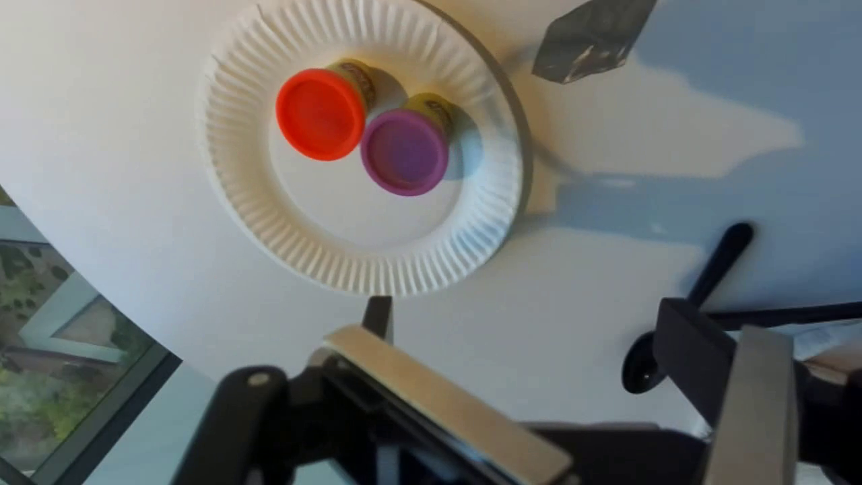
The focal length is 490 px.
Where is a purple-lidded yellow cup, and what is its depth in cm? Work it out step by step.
Pixel: (407, 149)
Endpoints: (363, 133), (450, 151)
Span in pixels = √((450 - 363)² + (151 - 133)²) = 89 px
Actual span ≈ 4.8 cm
Distance from the camera = focal length × actual span / span in pixels = 490 × 4.8 / 89 = 26.4 cm
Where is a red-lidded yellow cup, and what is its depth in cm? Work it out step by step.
Pixel: (322, 112)
Endpoints: (275, 107), (365, 121)
Span in pixels = √((365 - 275)² + (121 - 107)²) = 91 px
Actual span ≈ 5.1 cm
Distance from the camera = focal length × actual span / span in pixels = 490 × 5.1 / 91 = 27.5 cm
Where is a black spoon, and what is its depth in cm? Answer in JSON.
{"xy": [715, 271], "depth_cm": 32.5}
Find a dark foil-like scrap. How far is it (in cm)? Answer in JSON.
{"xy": [595, 40], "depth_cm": 27.1}
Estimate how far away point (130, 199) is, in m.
0.412
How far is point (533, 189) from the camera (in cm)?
33.1
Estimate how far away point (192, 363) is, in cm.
54.1
